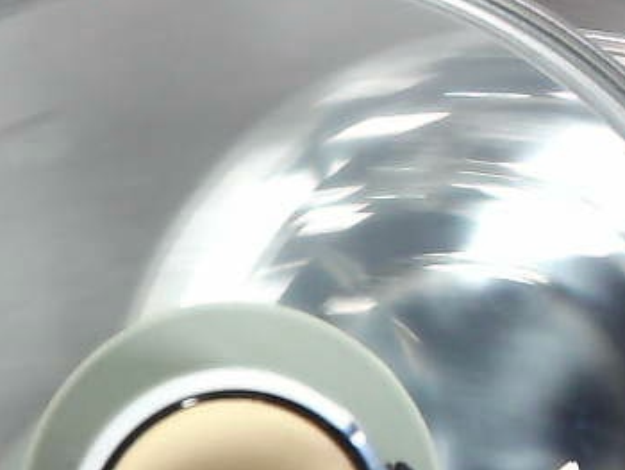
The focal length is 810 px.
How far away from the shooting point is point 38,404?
0.354 meters

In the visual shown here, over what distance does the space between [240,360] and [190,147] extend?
272 millimetres

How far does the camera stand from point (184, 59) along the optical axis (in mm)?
391

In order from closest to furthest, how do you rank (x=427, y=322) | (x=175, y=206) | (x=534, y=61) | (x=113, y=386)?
(x=113, y=386) < (x=534, y=61) < (x=427, y=322) < (x=175, y=206)

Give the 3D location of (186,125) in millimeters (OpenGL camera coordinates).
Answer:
(-60, 51, -384)

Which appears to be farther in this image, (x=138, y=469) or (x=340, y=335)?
(x=340, y=335)

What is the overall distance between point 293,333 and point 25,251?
0.897 feet

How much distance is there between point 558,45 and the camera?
0.174m

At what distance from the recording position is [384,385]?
0.434ft

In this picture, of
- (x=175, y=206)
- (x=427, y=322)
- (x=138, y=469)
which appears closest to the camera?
(x=138, y=469)

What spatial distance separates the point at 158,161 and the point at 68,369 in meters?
0.105

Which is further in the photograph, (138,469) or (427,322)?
(427,322)

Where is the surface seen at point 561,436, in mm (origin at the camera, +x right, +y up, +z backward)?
(97, -80, -323)

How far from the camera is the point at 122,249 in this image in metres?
0.371

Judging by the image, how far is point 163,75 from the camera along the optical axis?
38.9 centimetres

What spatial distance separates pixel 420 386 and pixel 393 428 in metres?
0.201

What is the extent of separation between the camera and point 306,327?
0.420 ft

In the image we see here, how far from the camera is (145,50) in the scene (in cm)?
39.1

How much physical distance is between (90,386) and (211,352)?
0.020 meters

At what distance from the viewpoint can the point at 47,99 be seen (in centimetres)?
38.2

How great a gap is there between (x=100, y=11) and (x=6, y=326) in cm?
15.7

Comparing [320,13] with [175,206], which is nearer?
[175,206]

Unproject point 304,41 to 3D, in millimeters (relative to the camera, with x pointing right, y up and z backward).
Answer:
(-4, 92, -397)
